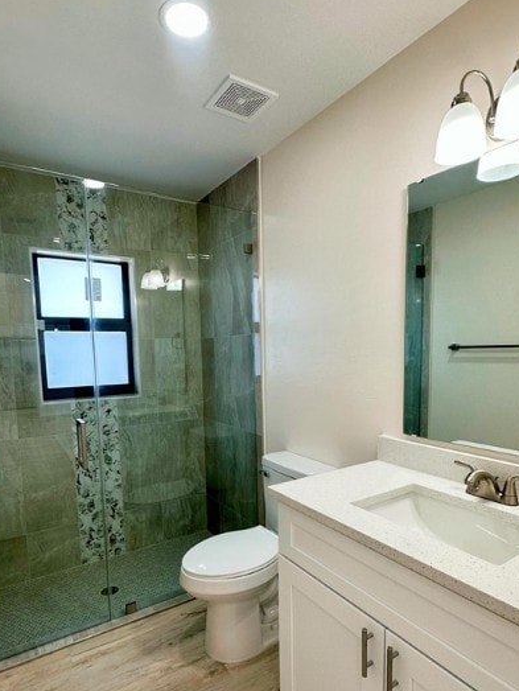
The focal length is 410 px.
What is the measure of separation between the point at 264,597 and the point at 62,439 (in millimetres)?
1514

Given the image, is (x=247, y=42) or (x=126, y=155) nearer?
(x=247, y=42)

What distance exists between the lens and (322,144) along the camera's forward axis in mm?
1911

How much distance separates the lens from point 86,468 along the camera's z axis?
2.44 meters

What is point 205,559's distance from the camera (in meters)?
1.64

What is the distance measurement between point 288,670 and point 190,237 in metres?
2.50

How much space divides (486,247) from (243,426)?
1622mm

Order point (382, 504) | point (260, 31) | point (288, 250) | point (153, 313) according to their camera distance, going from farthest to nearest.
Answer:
1. point (153, 313)
2. point (288, 250)
3. point (260, 31)
4. point (382, 504)

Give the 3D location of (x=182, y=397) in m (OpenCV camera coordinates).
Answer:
(-0.53, 0.38, 2.82)

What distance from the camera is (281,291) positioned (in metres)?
2.16

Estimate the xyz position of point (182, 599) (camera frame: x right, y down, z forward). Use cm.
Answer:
(-42, 139, 208)

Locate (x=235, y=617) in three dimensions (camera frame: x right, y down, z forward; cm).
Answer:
(-10, 117, 161)

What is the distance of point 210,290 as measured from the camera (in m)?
2.77

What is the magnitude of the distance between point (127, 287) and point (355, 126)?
1562 millimetres

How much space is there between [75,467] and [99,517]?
13.8 inches

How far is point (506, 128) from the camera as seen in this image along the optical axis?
47.0 inches

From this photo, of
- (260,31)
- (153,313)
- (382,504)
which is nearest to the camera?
(382,504)

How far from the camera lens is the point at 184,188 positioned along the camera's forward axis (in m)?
2.72

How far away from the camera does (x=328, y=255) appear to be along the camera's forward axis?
1873 millimetres

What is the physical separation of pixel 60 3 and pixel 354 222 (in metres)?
1.17

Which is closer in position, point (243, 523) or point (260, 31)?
point (260, 31)

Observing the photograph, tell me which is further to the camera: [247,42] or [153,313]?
[153,313]

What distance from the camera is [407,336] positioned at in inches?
59.9
